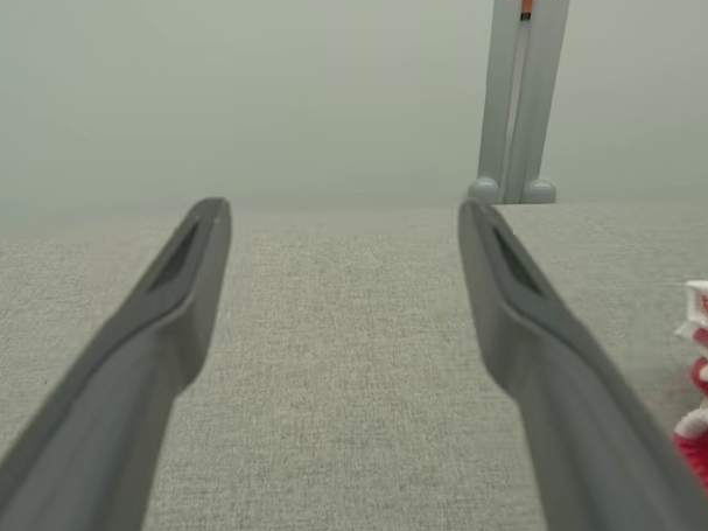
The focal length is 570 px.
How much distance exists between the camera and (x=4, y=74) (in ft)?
1.99

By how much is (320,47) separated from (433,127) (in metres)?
0.17

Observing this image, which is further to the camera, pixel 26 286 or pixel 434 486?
pixel 26 286

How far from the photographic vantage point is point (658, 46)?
0.62 m

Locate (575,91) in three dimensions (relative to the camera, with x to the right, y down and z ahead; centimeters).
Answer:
(25.7, -20.2, 65.1)

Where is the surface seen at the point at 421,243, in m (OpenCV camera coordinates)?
(0.043, -0.015, 0.370)

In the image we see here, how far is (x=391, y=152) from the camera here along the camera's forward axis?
69.3cm

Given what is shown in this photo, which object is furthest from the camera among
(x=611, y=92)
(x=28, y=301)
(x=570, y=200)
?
(x=570, y=200)

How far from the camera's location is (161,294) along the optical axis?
8.2cm

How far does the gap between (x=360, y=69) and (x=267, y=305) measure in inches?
15.90

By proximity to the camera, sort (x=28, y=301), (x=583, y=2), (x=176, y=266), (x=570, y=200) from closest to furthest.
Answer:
(x=176, y=266)
(x=28, y=301)
(x=583, y=2)
(x=570, y=200)

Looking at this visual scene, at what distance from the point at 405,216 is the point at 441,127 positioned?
30.8 centimetres

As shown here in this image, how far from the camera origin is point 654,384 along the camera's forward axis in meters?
0.27

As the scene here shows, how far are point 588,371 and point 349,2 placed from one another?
59.0 centimetres

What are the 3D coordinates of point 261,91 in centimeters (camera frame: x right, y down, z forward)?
(-10.7, -20.2, 63.9)

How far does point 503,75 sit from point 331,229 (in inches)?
14.61

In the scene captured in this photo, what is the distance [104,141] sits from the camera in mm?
664

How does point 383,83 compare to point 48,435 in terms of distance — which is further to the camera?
point 383,83

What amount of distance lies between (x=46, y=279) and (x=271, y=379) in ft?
0.57

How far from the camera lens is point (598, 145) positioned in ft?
2.27

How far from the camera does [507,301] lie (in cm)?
8.9

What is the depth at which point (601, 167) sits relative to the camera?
27.90 inches

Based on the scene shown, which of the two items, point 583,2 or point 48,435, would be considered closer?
point 48,435
